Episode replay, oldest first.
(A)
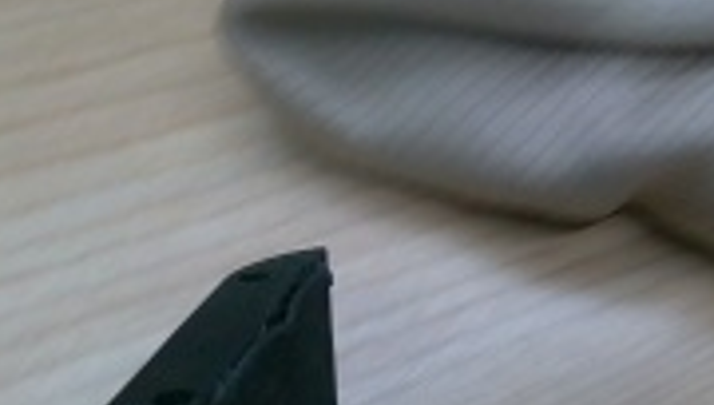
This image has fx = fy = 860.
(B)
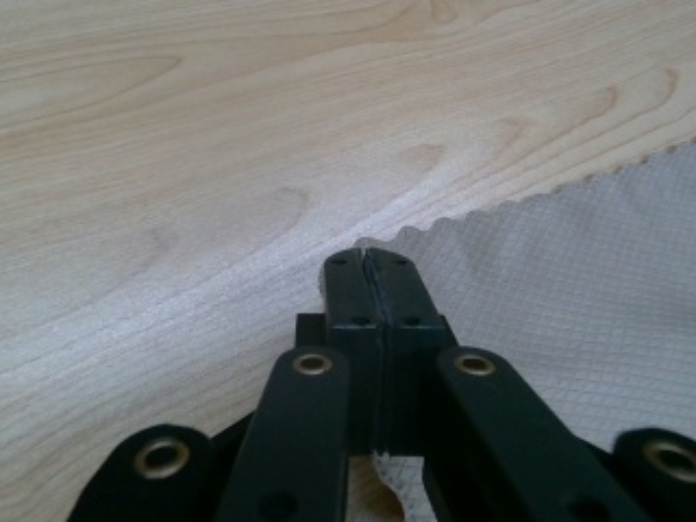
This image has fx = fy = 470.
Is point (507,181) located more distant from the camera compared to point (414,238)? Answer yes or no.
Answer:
Yes
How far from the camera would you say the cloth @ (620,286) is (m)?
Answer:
0.143 m
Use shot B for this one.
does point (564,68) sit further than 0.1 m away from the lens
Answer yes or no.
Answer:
Yes
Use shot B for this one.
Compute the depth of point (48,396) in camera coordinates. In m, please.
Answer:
0.106 m
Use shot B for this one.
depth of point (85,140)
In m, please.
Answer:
0.136 m
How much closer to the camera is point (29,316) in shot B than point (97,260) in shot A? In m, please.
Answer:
0.028 m
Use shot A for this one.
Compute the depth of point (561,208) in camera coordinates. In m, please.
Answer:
0.128 m
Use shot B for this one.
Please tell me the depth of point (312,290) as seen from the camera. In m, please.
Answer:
0.131 m
